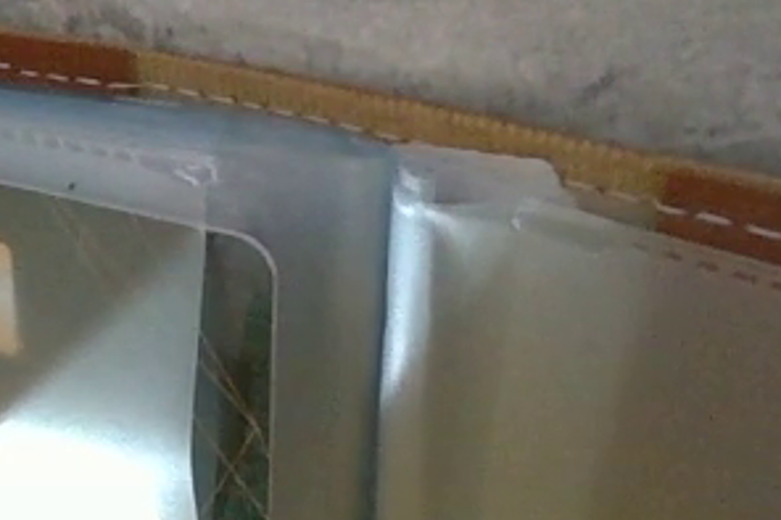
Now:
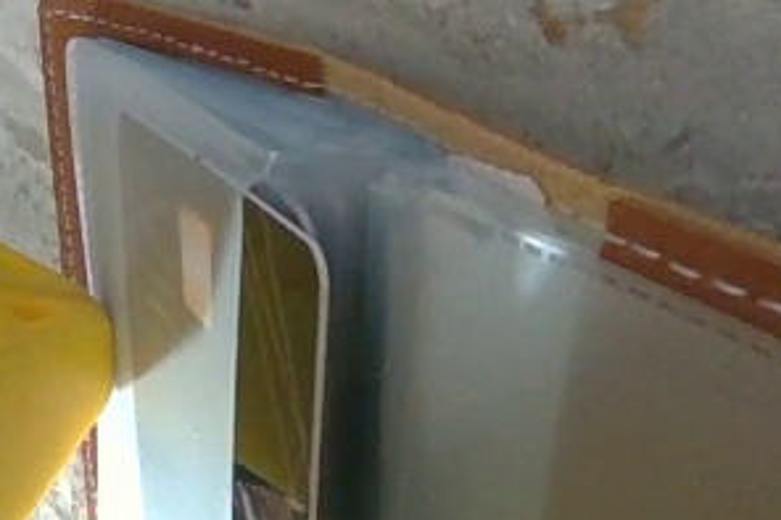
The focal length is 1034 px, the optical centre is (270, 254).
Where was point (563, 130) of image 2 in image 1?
[444, 72]
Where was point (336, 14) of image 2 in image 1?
out of view
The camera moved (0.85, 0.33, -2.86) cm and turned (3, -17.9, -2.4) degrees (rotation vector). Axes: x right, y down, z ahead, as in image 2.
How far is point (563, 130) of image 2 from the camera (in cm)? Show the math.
In image 1: (444, 72)
Lens distortion: small
Without the rotation = (444, 72) rotated by (-3, 17.9, 2.4) degrees = (812, 126)
Parallax in x = 812 - 563 = 249 px
Pixels from centre = 812 - 270 = 542 px
Depth = (focal length · move right - pixels from centre · move ahead) / parallax = (1034 · 0.85 - 542 · (-2.86)) / 249 = (878.9 - (-1550.12)) / 249 = 2429.02 / 249 = 9.8 cm
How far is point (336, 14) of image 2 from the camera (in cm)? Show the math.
In image 1: out of view, so can't triangulate
Depth ≈ 11.2 cm
